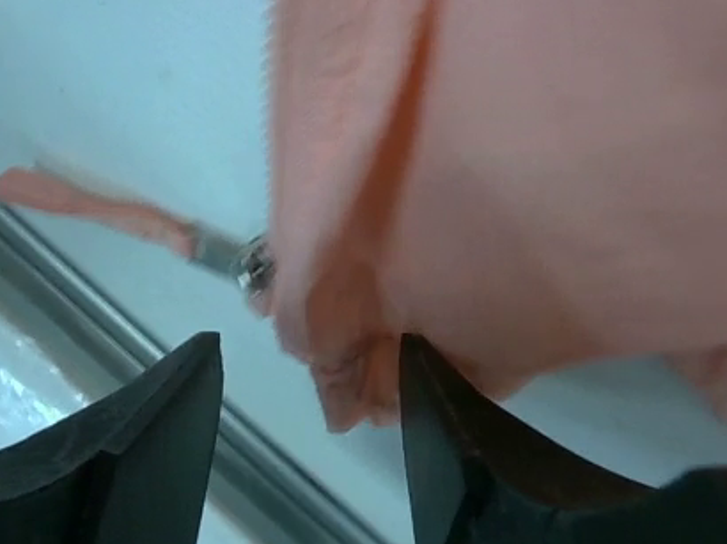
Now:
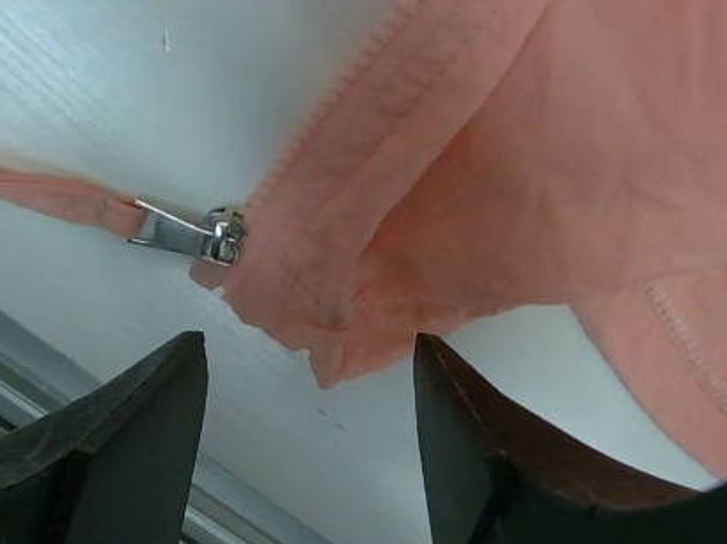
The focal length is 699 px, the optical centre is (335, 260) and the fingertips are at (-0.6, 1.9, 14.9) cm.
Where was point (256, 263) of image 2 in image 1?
[283, 290]
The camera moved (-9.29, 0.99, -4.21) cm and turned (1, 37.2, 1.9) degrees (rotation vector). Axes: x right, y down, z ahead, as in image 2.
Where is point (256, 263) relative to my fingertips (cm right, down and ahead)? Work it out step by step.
In image 1: (283, 290)
Lens distortion: small
Without the rotation = (283, 290) rotated by (-1, -37.2, -1.9) degrees = (-281, 326)
Parallax in x = -281 - 256 = -537 px
Pixels from centre = -281 - 335 = -616 px
Depth = (focal length × move right - pixels from centre × move ahead) / parallax = (699 × (-9.29) - (-616) × (-4.21)) / (-537) = (-6493.71 - 2593.36) / (-537) = -9087.07 / (-537) = 16.9 cm
Right of the camera = (x - centre x) × depth / focal length = (256 - 335) × 16.9 / 699 = -1.9 cm
Down from the camera = (y - centre y) × depth / focal length = (263 - 260) × 16.9 / 699 = 0.1 cm
From the fingertips = (right, down, depth) - fingertips = (-1.9, 0.1, 16.9) - (-0.6, 1.9, 14.9) = (-1.3, -1.8, 2.0) cm
If I closed now, would that point be between the fingertips? no
